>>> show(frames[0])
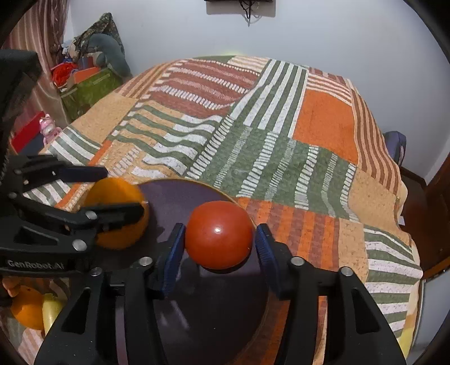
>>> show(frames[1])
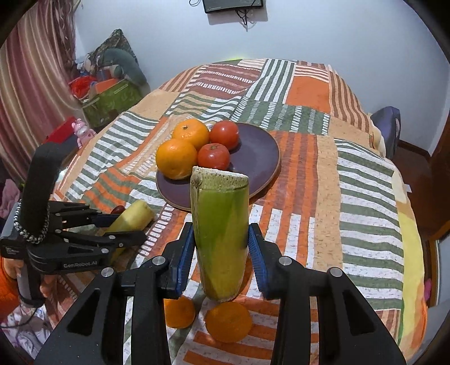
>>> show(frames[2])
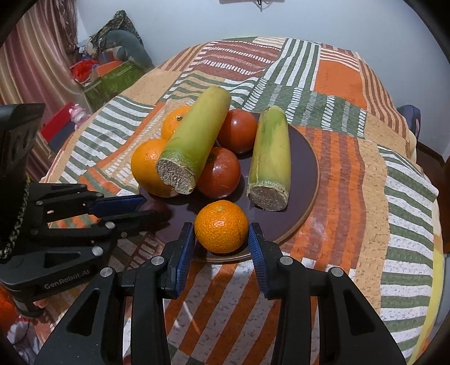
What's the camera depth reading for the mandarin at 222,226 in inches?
4.2 inches
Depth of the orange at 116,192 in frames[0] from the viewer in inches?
5.0 inches
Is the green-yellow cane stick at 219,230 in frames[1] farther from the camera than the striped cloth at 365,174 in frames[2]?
no
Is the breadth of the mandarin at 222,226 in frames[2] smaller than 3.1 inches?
yes
